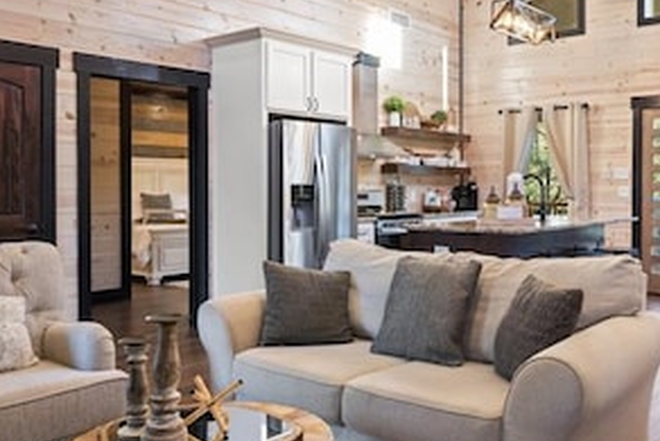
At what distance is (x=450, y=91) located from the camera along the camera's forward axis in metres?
8.53

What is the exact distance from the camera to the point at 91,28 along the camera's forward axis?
526 cm

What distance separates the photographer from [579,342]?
2.24 metres

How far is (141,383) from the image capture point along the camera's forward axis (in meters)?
2.10

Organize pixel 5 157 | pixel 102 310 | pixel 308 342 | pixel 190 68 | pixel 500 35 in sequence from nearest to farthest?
pixel 308 342 → pixel 5 157 → pixel 190 68 → pixel 102 310 → pixel 500 35

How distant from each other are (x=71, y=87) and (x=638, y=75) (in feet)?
18.0

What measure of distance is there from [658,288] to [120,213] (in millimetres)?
5725

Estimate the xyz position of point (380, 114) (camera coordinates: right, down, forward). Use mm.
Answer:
(569, -1145, 7464)

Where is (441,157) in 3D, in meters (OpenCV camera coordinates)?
(1.35, -0.76, 8.23)

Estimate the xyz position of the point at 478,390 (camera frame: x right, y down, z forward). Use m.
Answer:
(0.53, 0.60, 2.46)

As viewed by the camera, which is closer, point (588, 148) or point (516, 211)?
point (516, 211)

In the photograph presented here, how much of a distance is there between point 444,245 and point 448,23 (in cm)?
429

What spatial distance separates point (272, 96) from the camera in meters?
5.65

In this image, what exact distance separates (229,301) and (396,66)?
5.05 metres

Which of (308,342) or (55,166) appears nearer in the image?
(308,342)

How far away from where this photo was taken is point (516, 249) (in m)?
4.83

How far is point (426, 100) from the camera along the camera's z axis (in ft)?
26.9

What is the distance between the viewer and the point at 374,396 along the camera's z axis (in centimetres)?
254

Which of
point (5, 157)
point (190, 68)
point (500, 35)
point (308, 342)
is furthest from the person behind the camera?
point (500, 35)

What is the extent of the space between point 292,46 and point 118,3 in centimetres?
134

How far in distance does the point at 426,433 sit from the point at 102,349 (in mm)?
1527

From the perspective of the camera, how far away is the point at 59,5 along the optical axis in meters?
5.08

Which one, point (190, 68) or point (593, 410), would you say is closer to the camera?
point (593, 410)
